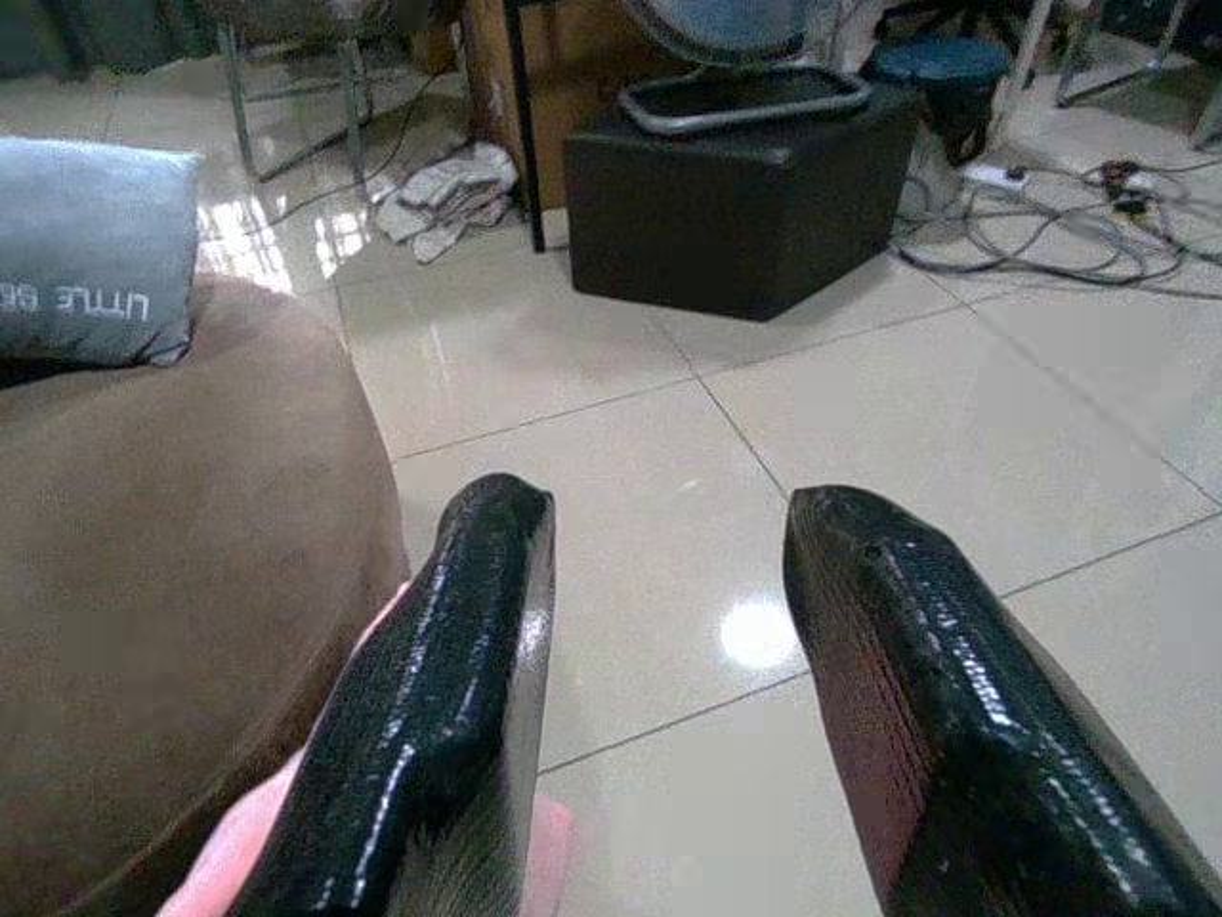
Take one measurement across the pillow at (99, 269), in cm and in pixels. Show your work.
Real size ≈ 20.3 cm
Edges: (99, 146), (99, 363)
Size in the image = 363 - 146 = 217 px
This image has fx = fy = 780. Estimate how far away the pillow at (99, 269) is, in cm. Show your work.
Distance from the camera = focal length · real size / size in the image = 780 · 20.3 / 217 = 73.0 cm
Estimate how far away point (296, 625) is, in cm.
54.4
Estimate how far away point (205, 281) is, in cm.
79.8
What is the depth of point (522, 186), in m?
1.599
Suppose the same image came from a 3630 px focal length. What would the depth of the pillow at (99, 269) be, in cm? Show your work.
Distance from the camera = focal length · real size / size in the image = 3630 · 20.3 / 217 = 339.6 cm
